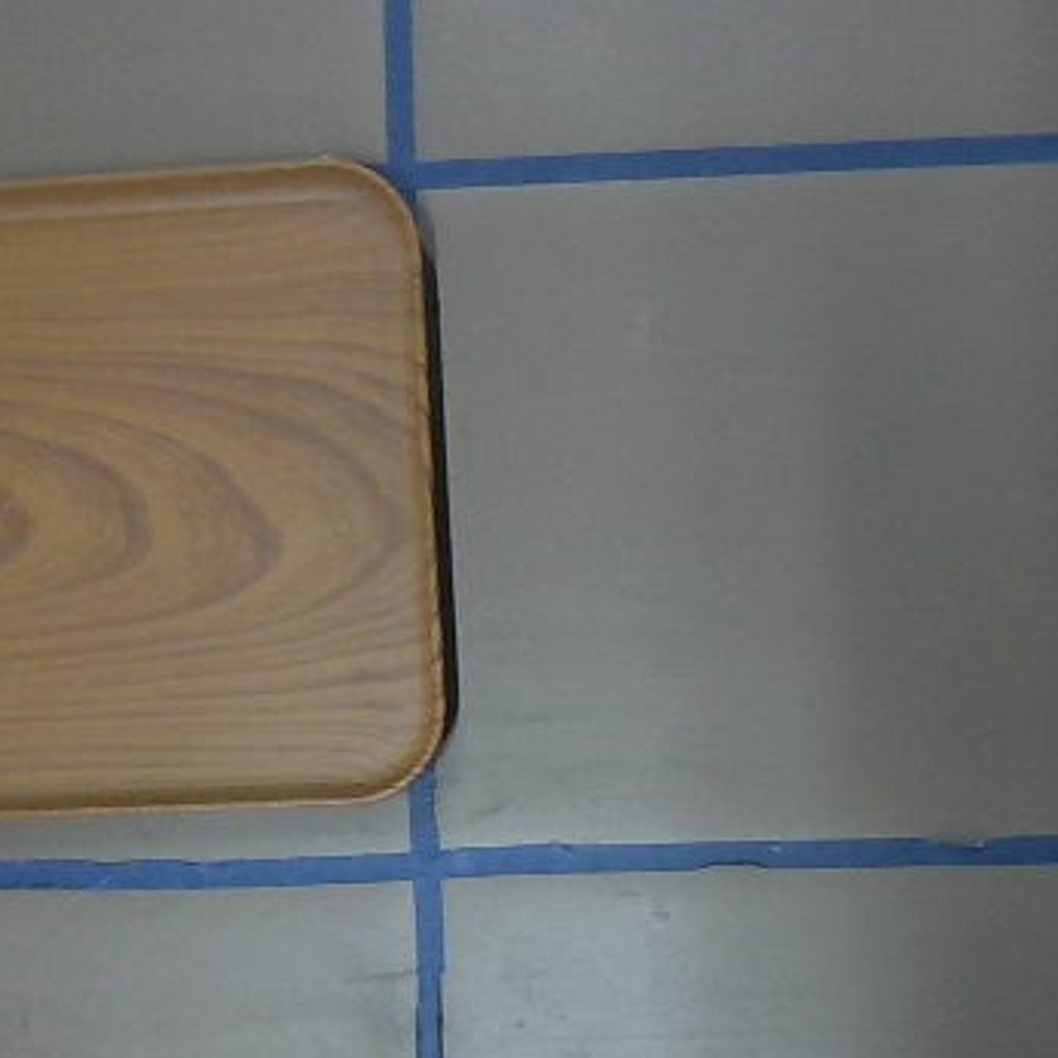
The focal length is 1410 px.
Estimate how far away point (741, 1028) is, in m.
0.495
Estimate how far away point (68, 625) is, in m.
0.499
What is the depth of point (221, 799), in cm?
49.8
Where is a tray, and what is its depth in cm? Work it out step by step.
Position in the image: (32, 490)
Opposite edges: (47, 180), (74, 810)
Size in the image = √((74 − 47)² + (810 − 180)²) = 631 px
Real size ≈ 22.1 cm
Depth = focal length × real size / size in the image = 1410 × 22.1 / 631 = 49.4 cm
